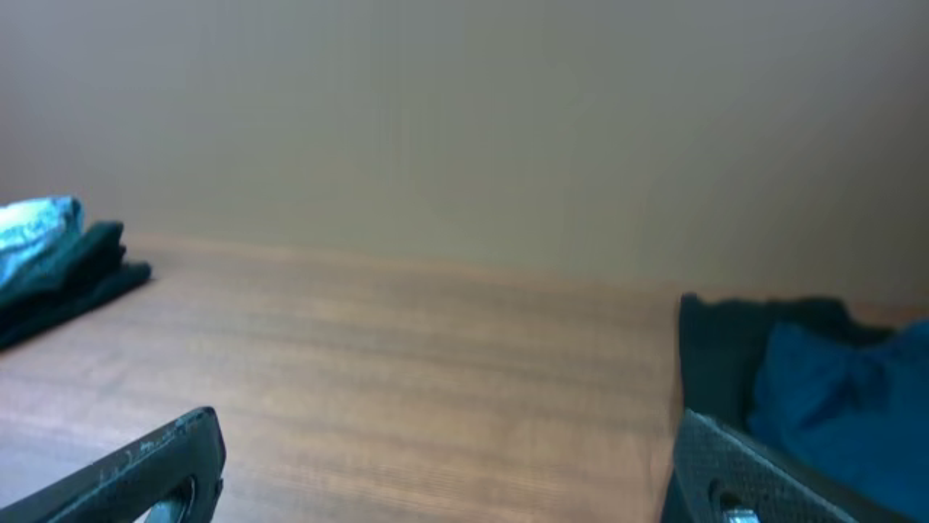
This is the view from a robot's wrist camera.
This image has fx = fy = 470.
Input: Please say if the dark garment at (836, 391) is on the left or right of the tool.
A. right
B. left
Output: A
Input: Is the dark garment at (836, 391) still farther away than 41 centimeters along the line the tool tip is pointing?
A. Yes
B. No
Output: B
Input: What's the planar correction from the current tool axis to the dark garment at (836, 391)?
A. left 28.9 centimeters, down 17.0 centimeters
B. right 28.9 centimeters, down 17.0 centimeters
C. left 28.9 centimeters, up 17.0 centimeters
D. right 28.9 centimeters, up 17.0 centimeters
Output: B
